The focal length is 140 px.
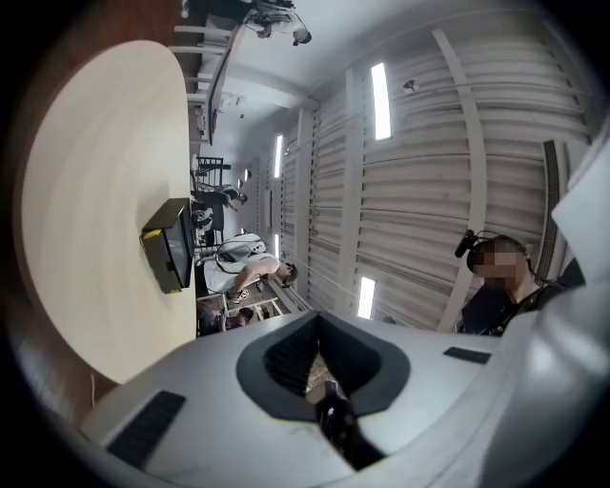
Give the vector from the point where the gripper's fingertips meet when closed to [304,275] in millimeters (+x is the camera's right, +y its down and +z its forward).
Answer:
(-329, 1009, 3814)

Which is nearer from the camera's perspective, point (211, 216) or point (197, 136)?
point (211, 216)

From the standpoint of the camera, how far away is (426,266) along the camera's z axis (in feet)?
5.189

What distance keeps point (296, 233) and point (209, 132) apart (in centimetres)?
271.6

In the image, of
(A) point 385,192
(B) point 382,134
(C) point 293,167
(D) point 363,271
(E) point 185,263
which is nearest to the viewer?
(E) point 185,263

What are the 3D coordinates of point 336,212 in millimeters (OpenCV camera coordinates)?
(421, -527, 2847)

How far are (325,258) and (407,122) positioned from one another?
2981mm

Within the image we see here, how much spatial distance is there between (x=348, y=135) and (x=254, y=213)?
4.192 m

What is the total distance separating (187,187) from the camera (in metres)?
0.652

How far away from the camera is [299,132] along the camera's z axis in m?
3.078

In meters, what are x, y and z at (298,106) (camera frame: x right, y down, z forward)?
(-0.438, -3.328, 2.841)

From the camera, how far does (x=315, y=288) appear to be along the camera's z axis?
376.5 cm

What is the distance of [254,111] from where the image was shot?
3.054 meters

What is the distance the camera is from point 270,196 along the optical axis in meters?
4.625

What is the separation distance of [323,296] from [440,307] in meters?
2.609

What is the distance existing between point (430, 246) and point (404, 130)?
1.641 metres

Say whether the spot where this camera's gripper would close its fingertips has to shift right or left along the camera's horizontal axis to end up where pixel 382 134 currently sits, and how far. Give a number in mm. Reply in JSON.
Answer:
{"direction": "right", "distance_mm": 713}

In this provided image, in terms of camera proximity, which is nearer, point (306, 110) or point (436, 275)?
point (436, 275)

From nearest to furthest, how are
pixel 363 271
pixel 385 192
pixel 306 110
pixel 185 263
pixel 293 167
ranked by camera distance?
pixel 185 263
pixel 385 192
pixel 363 271
pixel 306 110
pixel 293 167

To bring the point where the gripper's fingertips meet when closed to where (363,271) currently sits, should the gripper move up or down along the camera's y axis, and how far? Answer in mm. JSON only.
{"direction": "down", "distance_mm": 535}

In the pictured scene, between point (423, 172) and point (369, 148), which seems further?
point (369, 148)

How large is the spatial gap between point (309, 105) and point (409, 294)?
452.3 cm

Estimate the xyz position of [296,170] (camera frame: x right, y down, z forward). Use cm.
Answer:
(-47.0, -167.0, 330.1)

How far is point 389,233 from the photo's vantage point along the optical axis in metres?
1.999

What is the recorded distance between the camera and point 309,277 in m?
3.953

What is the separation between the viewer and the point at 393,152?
1.755 m

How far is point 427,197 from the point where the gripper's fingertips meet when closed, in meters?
2.038
